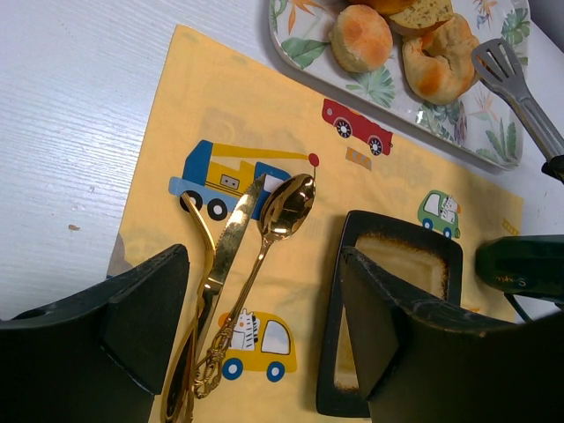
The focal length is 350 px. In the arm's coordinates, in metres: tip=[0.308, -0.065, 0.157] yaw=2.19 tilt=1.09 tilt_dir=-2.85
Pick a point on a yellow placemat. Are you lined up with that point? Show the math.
Yellow placemat: pixel (218, 100)
Spot straight below the gripper: (172, 252)
Error right in the image: about 0.032 m
Error up in the image: about 0.129 m
Image right, in the arm's axes = (cos(yaw), sin(yaw)) = (cos(2.19), sin(2.19)) = (-0.580, 0.814)
Image up, in the arm's axes = (-sin(yaw), cos(yaw)) = (-0.814, -0.580)
Move = error right * image right + error up * image up = 0.032 * (-0.580, 0.814) + 0.129 * (-0.814, -0.580) = (-0.124, -0.049) m
Target = tip + move = (0.308, -0.065) + (-0.124, -0.049) = (0.184, -0.114) m
Length of the move = sqrt((-0.124)^2 + (-0.049)^2) = 0.133 m
Lined up (within 0.02 m)? 0.133 >= 0.02, so no
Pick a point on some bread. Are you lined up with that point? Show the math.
Bread: pixel (361, 34)
Spot straight below the gripper: (172, 252)
Error right in the image: about 0.158 m
Error up in the image: about 0.209 m
Image right, in the arm's axes = (cos(yaw), sin(yaw)) = (cos(2.19), sin(2.19)) = (-0.580, 0.814)
Image up, in the arm's axes = (-sin(yaw), cos(yaw)) = (-0.814, -0.580)
Move = error right * image right + error up * image up = 0.158 * (-0.580, 0.814) + 0.209 * (-0.814, -0.580) = (-0.262, 0.007) m
Target = tip + move = (0.308, -0.065) + (-0.262, 0.007) = (0.046, -0.058) m
Length of the move = sqrt((-0.262)^2 + 0.007^2) = 0.262 m
Lined up (within 0.02 m)? 0.262 >= 0.02, so no
